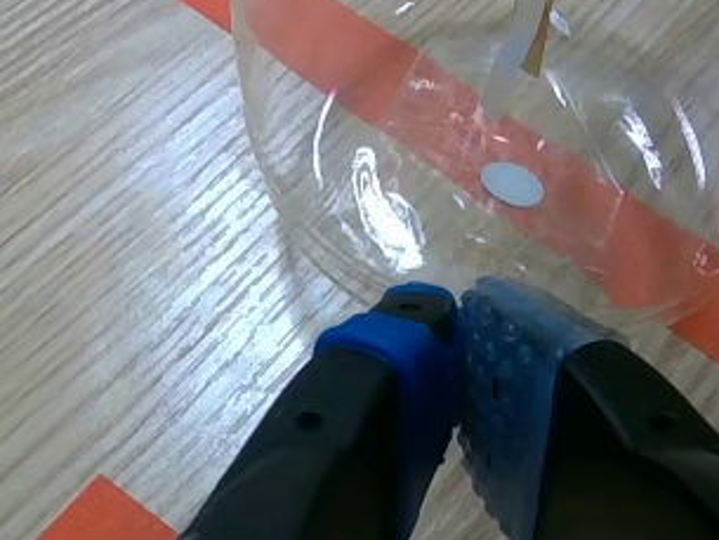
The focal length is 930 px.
Range to the flask at (378,55)?
7.6 inches

So how far away from us is the spot at pixel (135,470) in this picture?
5.9 inches

Please determine how far apart the spot at pixel (135,333) and the flask at (378,55) are.
3.0 inches

How far are the spot at pixel (543,60) and the spot at pixel (588,203) from each other?
1.4 inches

